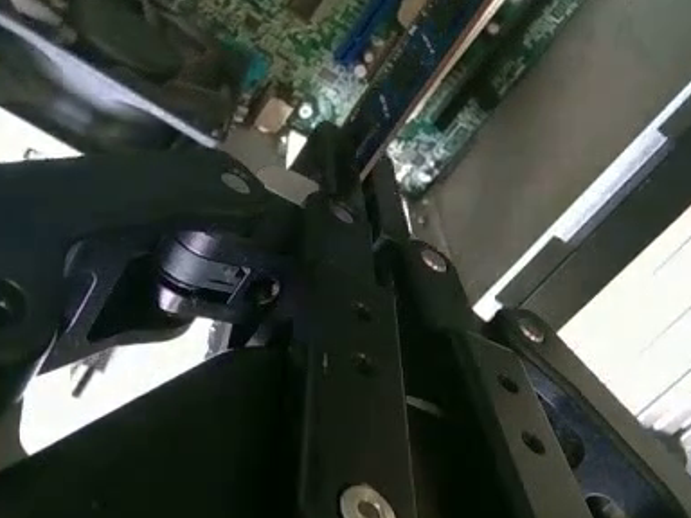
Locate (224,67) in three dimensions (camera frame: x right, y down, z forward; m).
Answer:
(-0.049, -0.078, 0.281)

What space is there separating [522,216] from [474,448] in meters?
0.23

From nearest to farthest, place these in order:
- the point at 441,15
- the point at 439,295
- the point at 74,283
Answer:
the point at 74,283, the point at 439,295, the point at 441,15

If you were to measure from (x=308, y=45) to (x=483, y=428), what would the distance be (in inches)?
11.74

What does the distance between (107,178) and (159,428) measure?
3.9 centimetres

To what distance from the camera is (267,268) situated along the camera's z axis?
11.1cm

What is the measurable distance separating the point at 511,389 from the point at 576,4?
300 millimetres

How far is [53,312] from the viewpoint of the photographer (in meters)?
0.07

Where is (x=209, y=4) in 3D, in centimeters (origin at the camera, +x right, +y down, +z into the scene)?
(-6.7, -12.5, 33.8)

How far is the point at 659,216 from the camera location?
0.23m

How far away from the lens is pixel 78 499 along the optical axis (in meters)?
0.06

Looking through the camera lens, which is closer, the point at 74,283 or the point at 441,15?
the point at 74,283

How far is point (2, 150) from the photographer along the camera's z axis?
8.12 inches

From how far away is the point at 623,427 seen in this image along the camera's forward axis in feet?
0.34

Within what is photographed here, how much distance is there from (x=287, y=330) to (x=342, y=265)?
0.054 feet

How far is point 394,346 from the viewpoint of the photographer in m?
0.09

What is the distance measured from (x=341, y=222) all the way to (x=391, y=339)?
35 millimetres

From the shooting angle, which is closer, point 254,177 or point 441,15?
point 254,177

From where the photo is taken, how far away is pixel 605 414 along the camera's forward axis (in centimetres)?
10.4

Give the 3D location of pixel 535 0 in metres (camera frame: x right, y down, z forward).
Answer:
(0.092, -0.125, 0.337)

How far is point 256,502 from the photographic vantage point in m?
0.07

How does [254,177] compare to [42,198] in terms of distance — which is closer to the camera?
[42,198]

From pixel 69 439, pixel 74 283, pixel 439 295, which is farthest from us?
pixel 439 295
